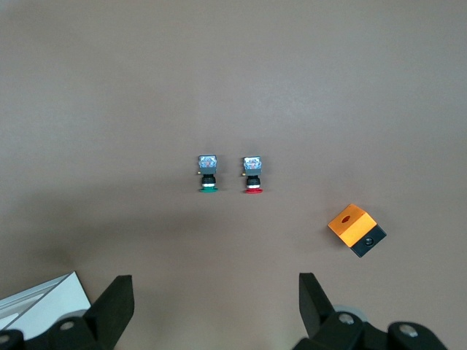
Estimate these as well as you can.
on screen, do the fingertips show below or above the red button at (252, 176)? below
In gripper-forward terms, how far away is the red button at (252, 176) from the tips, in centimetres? 43.3 cm
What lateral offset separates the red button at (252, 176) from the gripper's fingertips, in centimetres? 5.2 cm to the right
